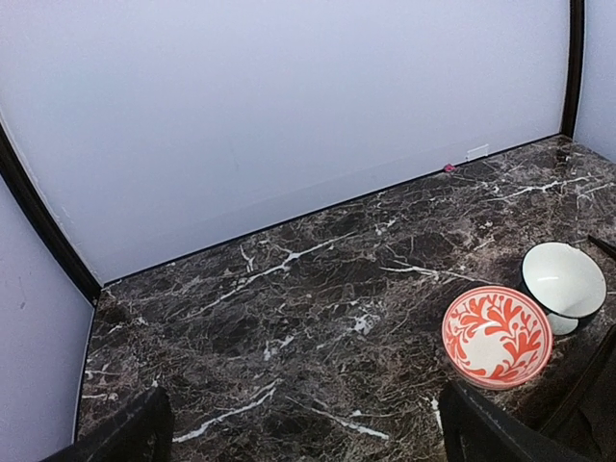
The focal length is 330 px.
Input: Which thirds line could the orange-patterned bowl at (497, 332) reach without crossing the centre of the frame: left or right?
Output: right
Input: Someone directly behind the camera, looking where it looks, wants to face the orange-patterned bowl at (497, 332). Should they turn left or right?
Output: right
